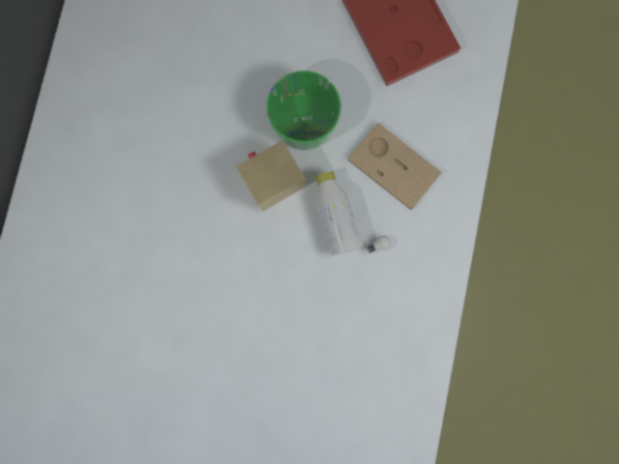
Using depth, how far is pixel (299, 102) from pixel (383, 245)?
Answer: 26.1 centimeters
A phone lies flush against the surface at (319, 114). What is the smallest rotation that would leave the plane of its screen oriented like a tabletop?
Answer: 0°
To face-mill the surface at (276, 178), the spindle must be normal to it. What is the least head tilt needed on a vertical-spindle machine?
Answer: 0°
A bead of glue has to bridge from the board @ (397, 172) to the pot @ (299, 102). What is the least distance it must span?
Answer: 4.3 centimeters
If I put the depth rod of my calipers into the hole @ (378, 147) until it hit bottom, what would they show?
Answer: 1.0 centimeters
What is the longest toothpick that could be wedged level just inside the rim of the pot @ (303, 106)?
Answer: 10.3 centimeters
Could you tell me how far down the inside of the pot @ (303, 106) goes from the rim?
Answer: 6.5 centimeters
